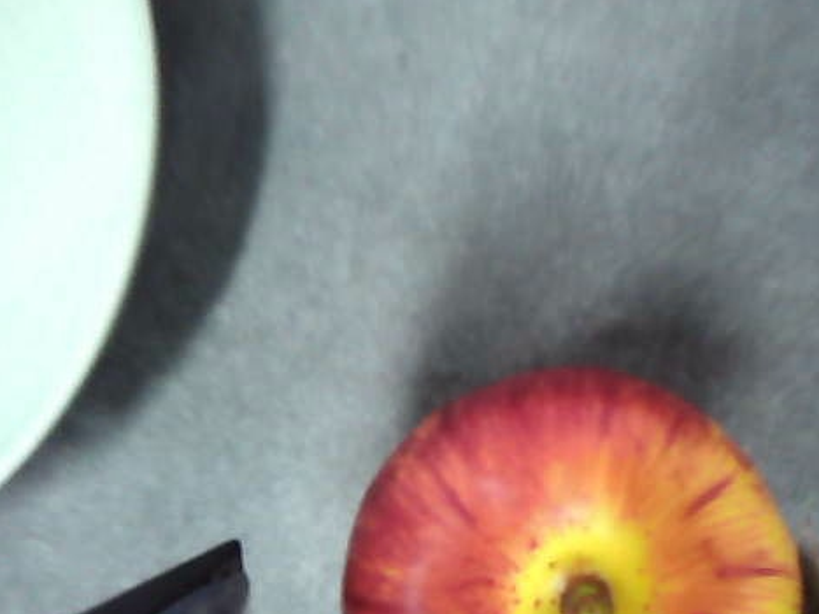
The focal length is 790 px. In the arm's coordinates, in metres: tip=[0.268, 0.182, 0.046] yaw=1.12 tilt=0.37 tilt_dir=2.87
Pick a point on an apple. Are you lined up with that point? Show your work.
Apple: pixel (577, 597)
Where the gripper would land: (528, 564)
Error right in the picture ≈ 0.009 m
Error up in the picture ≈ 0.001 m
Picture right, in the arm's axes = (cos(yaw), sin(yaw)) = (cos(1.12), sin(1.12)) = (0.436, 0.900)
Picture up, in the arm's axes = (-sin(yaw), cos(yaw)) = (-0.900, 0.436)
Move = error right × picture right + error up × picture up = 0.009 × (0.436, 0.900) + 0.001 × (-0.900, 0.436) = (0.003, 0.009) m
Goal = tip + move = (0.268, 0.182) + (0.003, 0.009) = (0.271, 0.191) m
Length of the move = √(0.003² + 0.009²) = 0.009 m
Lined up (within 0.02 m)? 0.009 < 0.02, so yes
